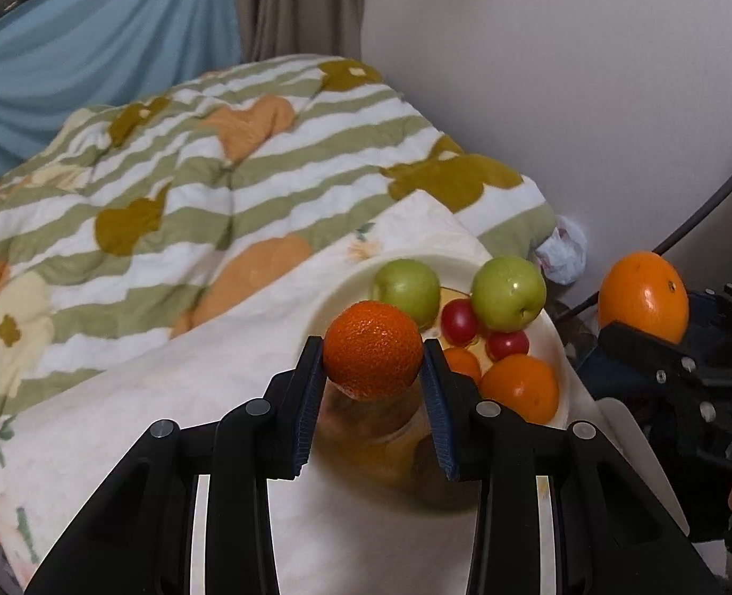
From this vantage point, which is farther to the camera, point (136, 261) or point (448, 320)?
point (136, 261)

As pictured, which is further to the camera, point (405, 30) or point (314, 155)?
point (405, 30)

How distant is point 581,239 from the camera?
620 millimetres

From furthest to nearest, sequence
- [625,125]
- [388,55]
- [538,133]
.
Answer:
1. [388,55]
2. [538,133]
3. [625,125]

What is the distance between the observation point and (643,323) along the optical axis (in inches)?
4.20

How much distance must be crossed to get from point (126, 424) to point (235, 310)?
146 mm

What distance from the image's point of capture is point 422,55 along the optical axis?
757mm

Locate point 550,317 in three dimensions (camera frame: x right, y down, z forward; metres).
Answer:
(0.488, 0.062, 0.770)

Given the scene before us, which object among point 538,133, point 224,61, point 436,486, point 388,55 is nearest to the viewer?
point 436,486

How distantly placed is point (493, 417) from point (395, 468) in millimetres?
155

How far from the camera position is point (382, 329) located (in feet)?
0.349

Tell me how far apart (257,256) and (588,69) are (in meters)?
0.699

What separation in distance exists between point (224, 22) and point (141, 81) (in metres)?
0.396

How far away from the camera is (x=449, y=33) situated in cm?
63.1

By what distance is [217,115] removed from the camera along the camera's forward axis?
616 millimetres

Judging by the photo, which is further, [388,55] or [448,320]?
[388,55]

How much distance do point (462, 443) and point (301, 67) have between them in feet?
3.443

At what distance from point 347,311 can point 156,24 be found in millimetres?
1346

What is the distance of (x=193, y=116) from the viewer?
0.642m

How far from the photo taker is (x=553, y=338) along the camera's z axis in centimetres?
22.0

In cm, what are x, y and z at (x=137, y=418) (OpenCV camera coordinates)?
(-18.2, 10.2, 20.2)

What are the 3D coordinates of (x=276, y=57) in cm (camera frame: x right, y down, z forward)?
(-34.9, -89.1, 95.4)

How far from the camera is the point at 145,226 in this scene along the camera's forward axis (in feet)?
1.541
